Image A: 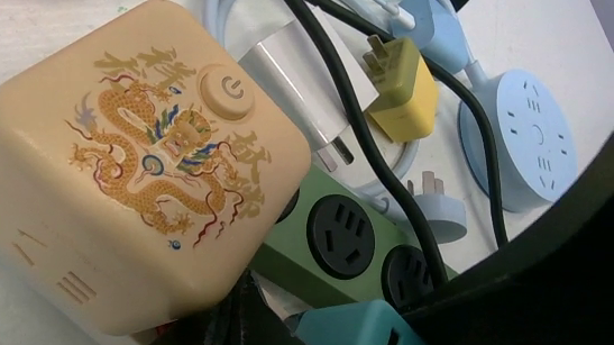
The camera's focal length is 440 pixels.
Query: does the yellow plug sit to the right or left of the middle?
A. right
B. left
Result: A. right
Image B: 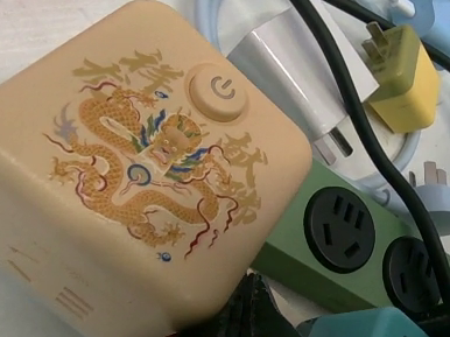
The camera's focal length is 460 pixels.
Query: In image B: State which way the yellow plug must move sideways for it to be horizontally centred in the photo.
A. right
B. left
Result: B. left
